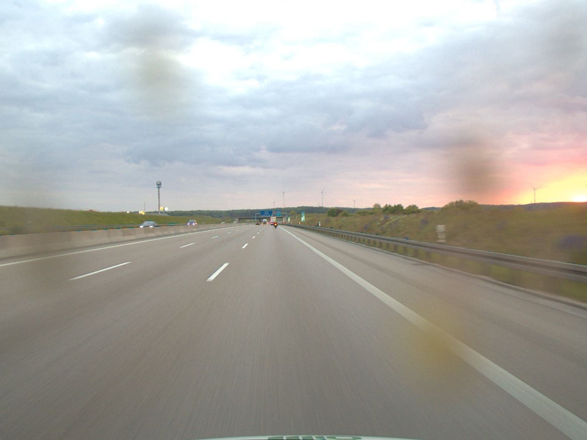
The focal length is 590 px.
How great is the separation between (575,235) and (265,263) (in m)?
9.98

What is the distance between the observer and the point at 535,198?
74.8 ft

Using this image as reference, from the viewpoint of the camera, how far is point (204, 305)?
34.8 feet

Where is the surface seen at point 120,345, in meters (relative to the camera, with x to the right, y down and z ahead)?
(-2.12, 1.46, 7.21)

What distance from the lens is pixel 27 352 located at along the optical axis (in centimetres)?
672

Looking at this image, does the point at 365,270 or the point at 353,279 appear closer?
the point at 353,279

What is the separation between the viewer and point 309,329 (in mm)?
8344

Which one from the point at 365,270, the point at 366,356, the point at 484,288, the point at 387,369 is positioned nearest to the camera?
the point at 387,369

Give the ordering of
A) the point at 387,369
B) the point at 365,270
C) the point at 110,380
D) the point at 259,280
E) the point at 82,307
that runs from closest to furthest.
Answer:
1. the point at 110,380
2. the point at 387,369
3. the point at 82,307
4. the point at 259,280
5. the point at 365,270

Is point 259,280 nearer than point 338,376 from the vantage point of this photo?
No

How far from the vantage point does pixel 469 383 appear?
18.6 ft

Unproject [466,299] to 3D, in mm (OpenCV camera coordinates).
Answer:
(3421, 1493, 11807)

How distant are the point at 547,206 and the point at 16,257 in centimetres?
1992

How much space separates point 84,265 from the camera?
1961 centimetres

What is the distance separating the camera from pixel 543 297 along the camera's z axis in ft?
39.6

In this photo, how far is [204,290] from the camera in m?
12.8

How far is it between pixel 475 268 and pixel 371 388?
13074 mm

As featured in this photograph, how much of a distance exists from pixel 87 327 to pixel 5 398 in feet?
11.0

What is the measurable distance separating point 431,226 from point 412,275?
1791 cm

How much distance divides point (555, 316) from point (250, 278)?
7964 mm

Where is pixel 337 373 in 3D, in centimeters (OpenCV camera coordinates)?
(44, 147, 599)

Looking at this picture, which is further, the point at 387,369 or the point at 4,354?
the point at 4,354

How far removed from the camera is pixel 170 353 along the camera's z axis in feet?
22.3
